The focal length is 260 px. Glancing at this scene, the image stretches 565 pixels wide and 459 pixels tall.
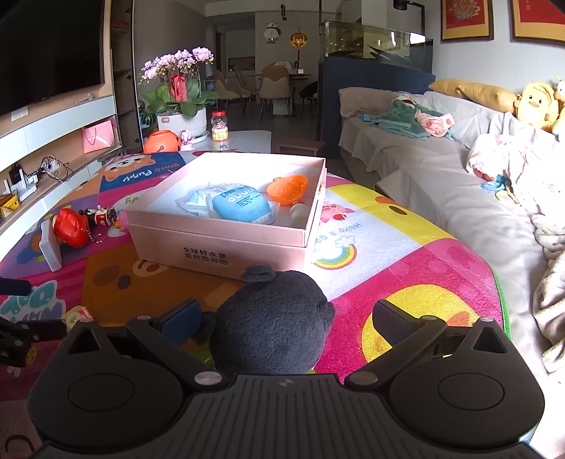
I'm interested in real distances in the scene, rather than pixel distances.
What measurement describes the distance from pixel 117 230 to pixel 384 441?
1.352 ft

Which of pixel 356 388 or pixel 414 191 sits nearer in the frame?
pixel 356 388

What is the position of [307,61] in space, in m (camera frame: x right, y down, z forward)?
(0.354, -2.976, 3.752)

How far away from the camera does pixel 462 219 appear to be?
54.3cm

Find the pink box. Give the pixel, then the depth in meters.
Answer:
(226, 243), 0.235 meters

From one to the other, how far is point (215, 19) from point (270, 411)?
6.33 m

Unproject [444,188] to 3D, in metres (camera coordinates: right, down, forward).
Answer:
(0.477, -0.149, 0.686)

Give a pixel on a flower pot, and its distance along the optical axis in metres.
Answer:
[182, 121], 1.075 metres

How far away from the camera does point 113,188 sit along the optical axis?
0.43m

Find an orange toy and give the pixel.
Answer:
(286, 189)

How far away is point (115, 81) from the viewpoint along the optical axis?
1.94m

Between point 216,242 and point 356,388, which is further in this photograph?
point 216,242

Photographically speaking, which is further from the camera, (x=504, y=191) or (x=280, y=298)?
(x=504, y=191)

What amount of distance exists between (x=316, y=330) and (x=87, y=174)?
94.35 inches

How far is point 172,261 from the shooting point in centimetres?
26.7

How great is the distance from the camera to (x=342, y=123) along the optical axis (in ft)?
5.86

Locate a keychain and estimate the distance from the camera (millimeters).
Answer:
[101,215], 328 millimeters

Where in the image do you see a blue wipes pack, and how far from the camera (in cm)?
(244, 206), 30.4 cm

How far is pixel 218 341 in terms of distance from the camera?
12.5cm

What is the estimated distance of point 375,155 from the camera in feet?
3.64

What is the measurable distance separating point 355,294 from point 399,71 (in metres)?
2.20

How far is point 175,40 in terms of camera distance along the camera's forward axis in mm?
3018

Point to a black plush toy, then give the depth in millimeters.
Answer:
[272, 328], 123 millimeters
